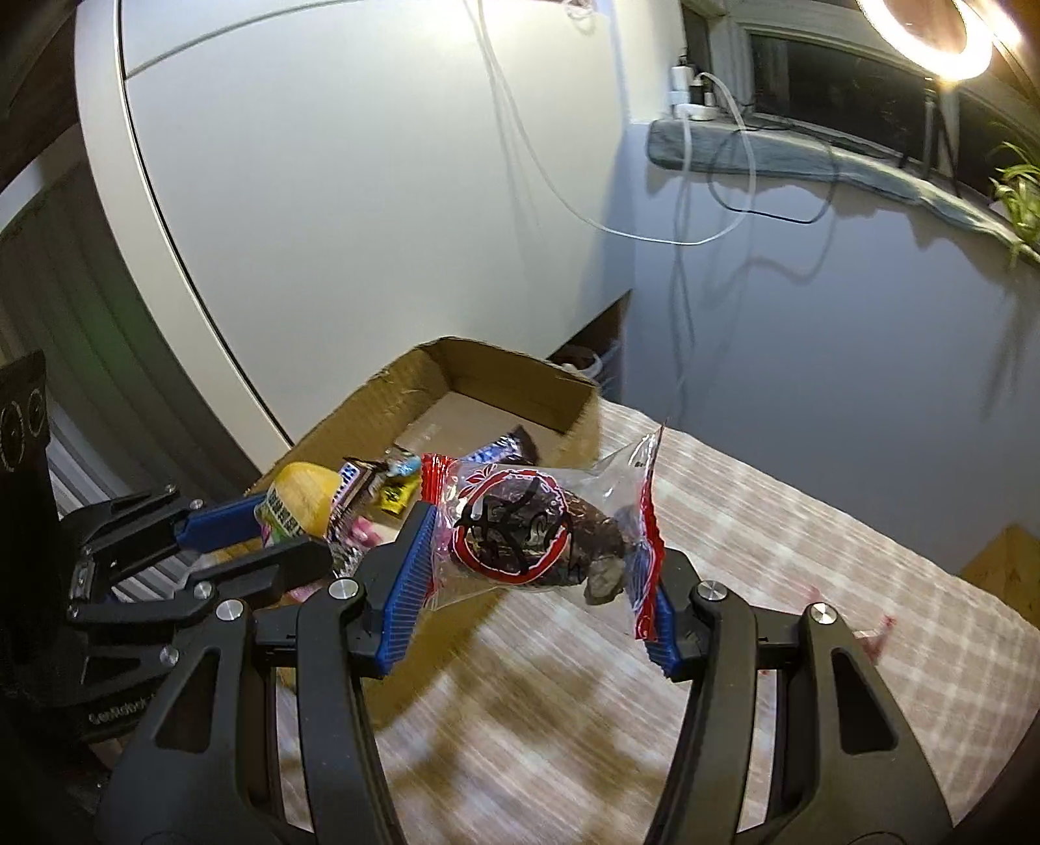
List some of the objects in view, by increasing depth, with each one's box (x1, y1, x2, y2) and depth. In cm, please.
- yellow snack bag: [256, 462, 342, 545], 12.2 cm
- yellow snack bag: [380, 473, 421, 515], 27.7 cm
- brown cardboard box: [251, 337, 599, 727], 36.3 cm

